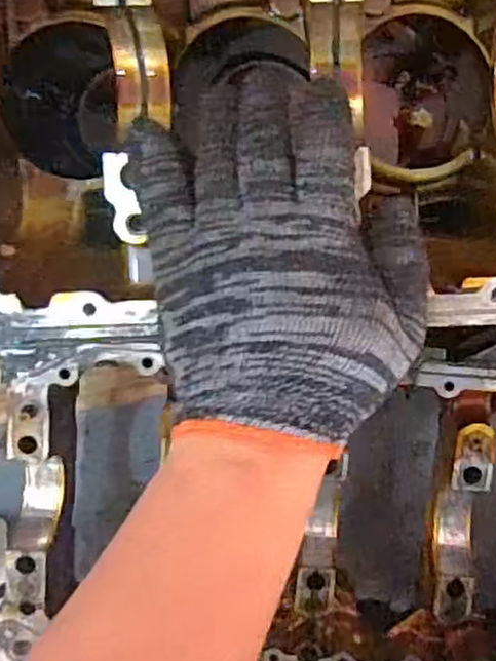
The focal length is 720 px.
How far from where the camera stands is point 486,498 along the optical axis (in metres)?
0.565

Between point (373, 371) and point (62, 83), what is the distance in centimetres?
24.5

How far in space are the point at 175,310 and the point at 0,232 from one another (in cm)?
13.4

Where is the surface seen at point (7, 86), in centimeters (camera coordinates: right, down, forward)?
(-12.6, -13.2, 39.3)

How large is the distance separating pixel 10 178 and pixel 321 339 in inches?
8.26

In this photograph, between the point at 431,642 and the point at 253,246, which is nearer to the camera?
the point at 253,246

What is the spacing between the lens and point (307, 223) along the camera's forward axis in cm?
29.4

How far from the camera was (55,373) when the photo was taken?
0.464 metres

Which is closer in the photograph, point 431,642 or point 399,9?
point 399,9

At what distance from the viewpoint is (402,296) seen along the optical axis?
0.986ft

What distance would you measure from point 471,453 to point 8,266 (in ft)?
0.970

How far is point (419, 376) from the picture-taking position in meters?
0.445

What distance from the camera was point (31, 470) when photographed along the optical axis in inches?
20.56

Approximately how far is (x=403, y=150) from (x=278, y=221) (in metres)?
0.275

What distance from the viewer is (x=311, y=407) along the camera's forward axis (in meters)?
0.298

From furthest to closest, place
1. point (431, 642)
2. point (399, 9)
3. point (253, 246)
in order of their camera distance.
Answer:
point (431, 642) > point (399, 9) > point (253, 246)

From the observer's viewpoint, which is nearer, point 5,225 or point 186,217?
point 186,217

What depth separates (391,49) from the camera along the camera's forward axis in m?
0.502

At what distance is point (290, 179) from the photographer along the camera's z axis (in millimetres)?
301

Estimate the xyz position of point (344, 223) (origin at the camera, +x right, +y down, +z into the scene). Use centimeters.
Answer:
(4.1, -4.6, 29.6)

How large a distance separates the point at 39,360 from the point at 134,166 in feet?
0.609

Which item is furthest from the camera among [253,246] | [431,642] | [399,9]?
[431,642]

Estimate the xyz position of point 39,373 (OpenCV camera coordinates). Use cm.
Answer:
(-12.4, 2.3, 46.6)
